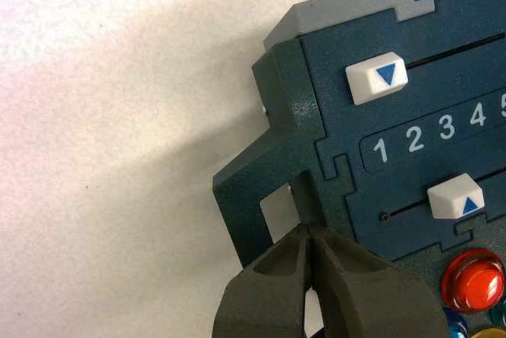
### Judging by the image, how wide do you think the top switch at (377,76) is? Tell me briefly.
0.8 inches wide.

